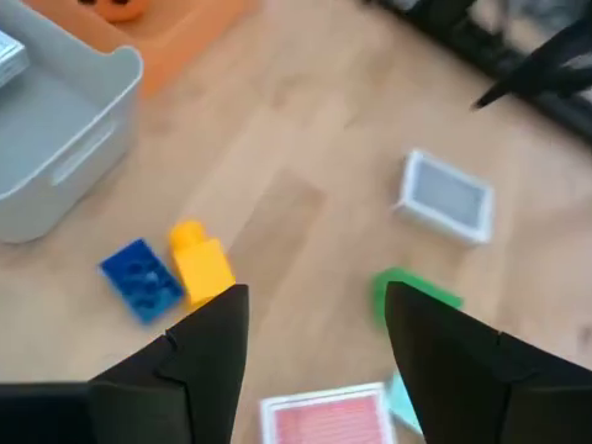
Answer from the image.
> Is the blue block at x=144, y=283 in the direction the gripper goes when it moves left in the camera image?
yes
> If the orange tray at x=180, y=25 had to be moved to sit on the centre marker, should it go left or right?
right
